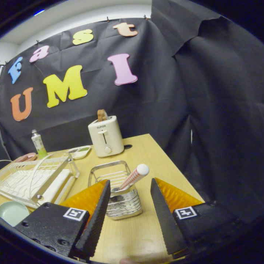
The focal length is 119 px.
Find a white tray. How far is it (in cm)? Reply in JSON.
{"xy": [79, 151], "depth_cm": 61.2}
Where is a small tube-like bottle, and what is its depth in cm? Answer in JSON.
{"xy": [38, 143], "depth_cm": 53.0}
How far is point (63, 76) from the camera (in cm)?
67.2
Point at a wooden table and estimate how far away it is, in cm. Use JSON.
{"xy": [149, 154], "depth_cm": 46.0}
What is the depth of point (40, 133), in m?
0.75
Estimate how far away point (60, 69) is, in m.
0.65
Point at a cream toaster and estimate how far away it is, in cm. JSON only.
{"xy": [106, 136], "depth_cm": 47.1}
